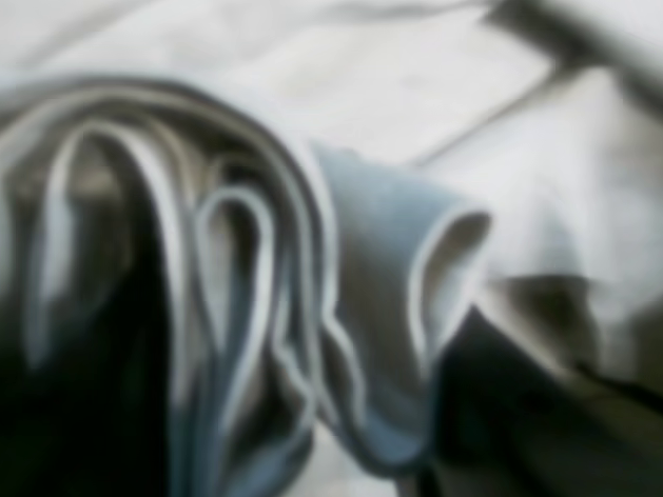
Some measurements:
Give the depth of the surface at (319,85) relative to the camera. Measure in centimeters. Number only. 14.6
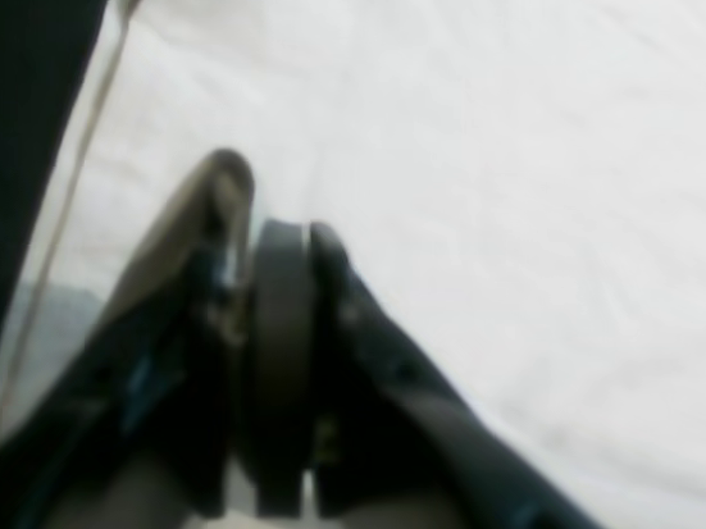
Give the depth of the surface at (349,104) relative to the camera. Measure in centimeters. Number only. 22.0
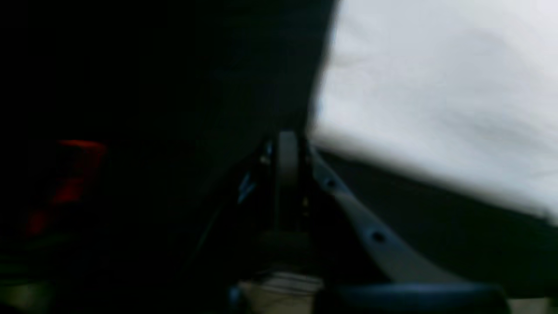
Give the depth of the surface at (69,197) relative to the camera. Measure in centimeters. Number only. 20.5
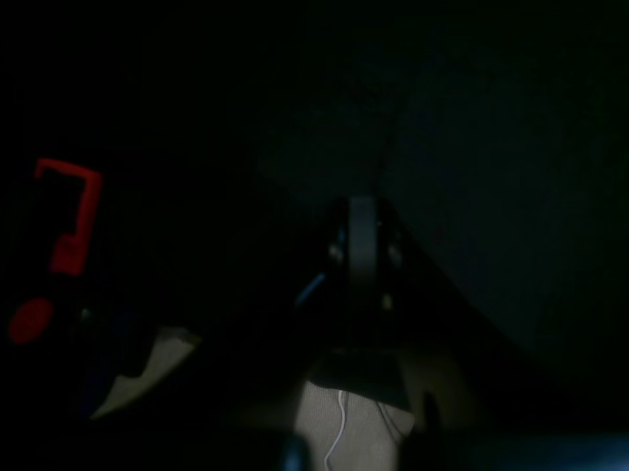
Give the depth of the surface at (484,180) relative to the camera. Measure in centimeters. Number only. 16.3
